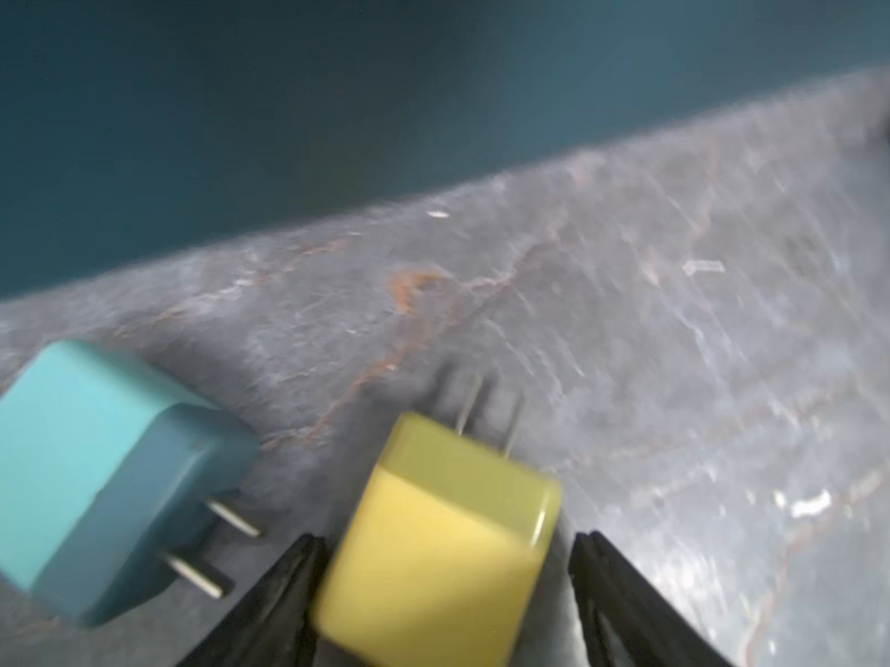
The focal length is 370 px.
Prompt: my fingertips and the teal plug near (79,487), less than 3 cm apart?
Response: no

